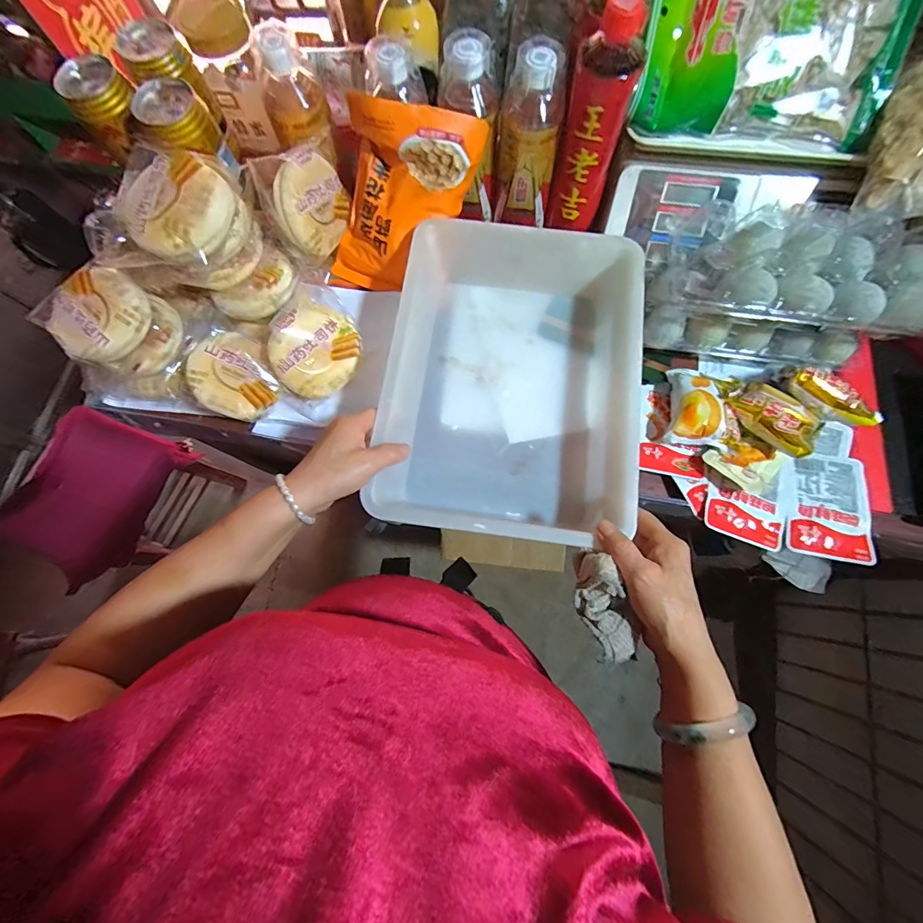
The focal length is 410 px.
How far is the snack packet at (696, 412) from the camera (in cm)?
44.6
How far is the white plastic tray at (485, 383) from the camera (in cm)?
44.2
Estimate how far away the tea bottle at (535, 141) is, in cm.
44.9
